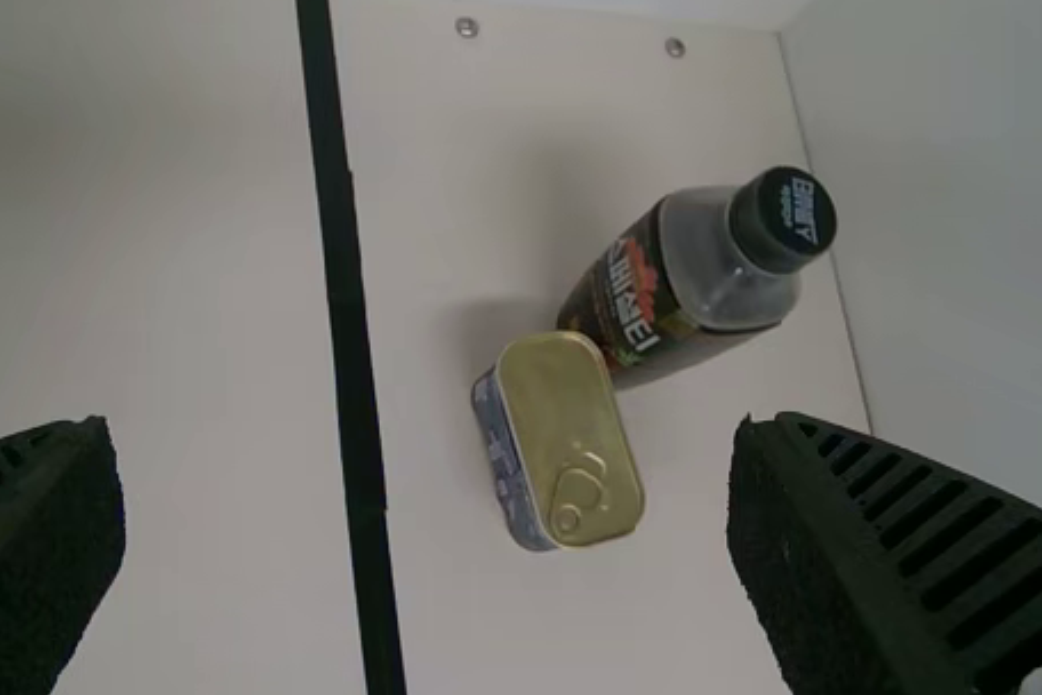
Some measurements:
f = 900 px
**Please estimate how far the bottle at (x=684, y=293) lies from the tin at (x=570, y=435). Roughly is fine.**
88 mm.

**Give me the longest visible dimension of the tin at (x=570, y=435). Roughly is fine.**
99 mm.

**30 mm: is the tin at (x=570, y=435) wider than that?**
Yes.

